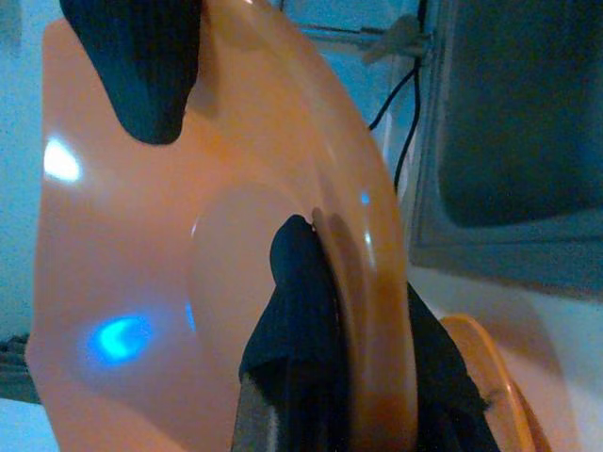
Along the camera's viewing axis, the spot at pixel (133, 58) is 8.3 centimetres out.
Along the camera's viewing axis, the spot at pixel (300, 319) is 6.2 centimetres out.
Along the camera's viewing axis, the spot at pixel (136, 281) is 19.4 centimetres out.
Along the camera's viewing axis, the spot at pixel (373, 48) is 42.4 centimetres out.
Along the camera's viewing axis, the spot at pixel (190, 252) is 18.6 centimetres out.
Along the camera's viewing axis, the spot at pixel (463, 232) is 28.8 centimetres out.
